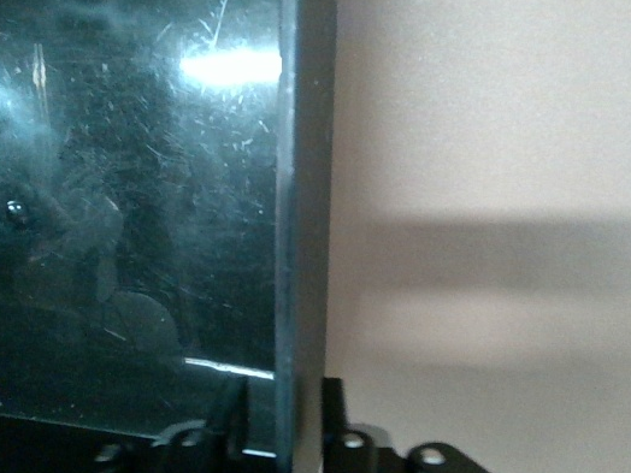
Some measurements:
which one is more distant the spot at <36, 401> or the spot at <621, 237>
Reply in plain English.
The spot at <36, 401>.
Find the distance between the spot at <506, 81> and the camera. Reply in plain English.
6.8 inches.
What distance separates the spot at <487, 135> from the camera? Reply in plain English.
Its depth is about 7.0 inches.
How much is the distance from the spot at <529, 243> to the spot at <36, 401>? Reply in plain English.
That's roughly 9.7 inches.
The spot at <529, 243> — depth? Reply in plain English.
7.1 inches or so.
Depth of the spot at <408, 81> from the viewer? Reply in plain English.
Looks like 7.1 inches.
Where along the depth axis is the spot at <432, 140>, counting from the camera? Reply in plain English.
7.1 inches, roughly.
